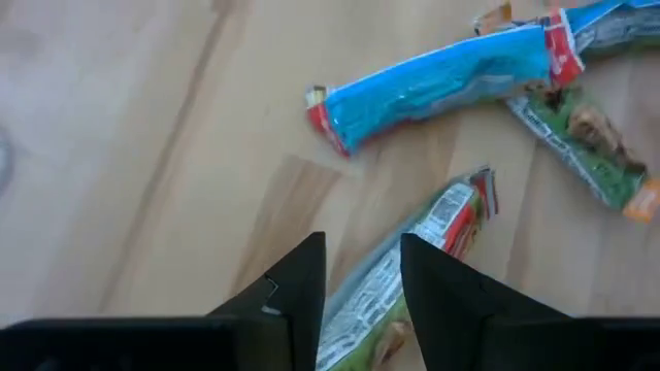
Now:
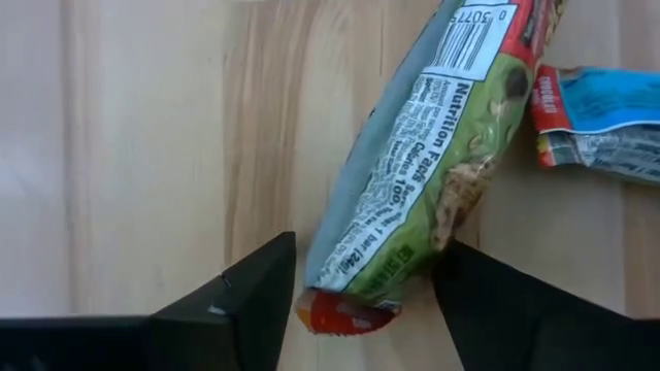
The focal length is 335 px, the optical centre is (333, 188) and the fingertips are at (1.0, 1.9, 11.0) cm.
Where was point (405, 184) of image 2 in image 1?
[362, 323]
